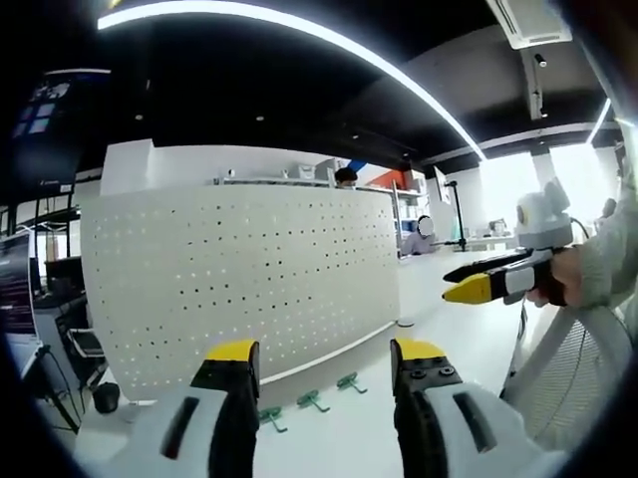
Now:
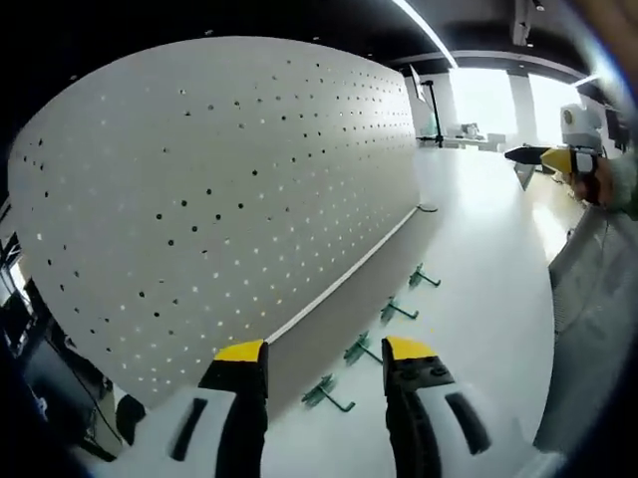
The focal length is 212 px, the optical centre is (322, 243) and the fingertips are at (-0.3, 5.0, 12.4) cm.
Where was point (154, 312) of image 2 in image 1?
[165, 340]
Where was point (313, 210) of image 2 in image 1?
[290, 310]
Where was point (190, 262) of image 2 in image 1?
[196, 321]
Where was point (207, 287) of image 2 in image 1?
[201, 340]
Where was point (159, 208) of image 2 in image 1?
[182, 287]
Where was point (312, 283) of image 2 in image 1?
[285, 359]
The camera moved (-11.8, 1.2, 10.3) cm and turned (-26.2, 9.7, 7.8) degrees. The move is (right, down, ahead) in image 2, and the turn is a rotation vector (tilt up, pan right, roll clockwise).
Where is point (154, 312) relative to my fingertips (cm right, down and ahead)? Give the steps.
Match in image 1: (165, 340)
Lens distortion: too large to triangulate
Estimated depth ≈ 14.3 cm
Right of the camera ≈ -15.9 cm
Down from the camera ≈ 6.5 cm
Offset = (right, down, depth) - fingertips = (-15.9, 6.5, 14.3) - (-0.3, 5.0, 12.4) = (-15.6, 1.5, 1.9) cm
Between the fingers? no
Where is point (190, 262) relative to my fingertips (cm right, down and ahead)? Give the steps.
Match in image 1: (196, 321)
Lens distortion: too large to triangulate
Estimated depth ≈ 16.7 cm
Right of the camera ≈ -12.2 cm
Down from the camera ≈ 1.8 cm
Offset = (right, down, depth) - fingertips = (-12.2, 1.8, 16.7) - (-0.3, 5.0, 12.4) = (-11.9, -3.2, 4.3) cm
Between the fingers? no
